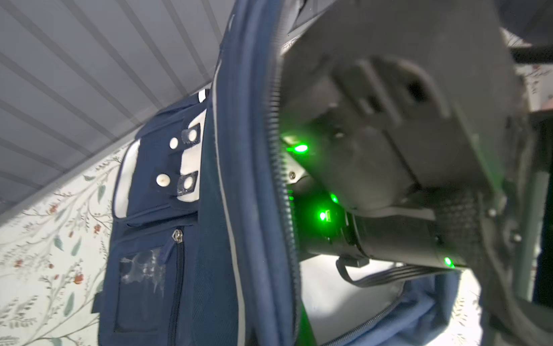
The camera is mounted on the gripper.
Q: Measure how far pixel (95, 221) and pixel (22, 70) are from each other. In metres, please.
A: Roughly 0.229 m.
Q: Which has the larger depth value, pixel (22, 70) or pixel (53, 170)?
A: pixel (53, 170)
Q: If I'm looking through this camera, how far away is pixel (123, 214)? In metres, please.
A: Pixel (123, 214) sits about 0.313 m away.
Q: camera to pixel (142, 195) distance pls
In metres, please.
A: It's about 0.312 m away.
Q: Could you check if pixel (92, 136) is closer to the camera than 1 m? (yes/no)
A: Yes
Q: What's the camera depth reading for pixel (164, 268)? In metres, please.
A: It's 0.270 m away.
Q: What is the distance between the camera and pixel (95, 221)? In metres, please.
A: Approximately 0.393 m.
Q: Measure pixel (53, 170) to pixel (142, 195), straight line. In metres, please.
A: That's roughly 0.297 m.
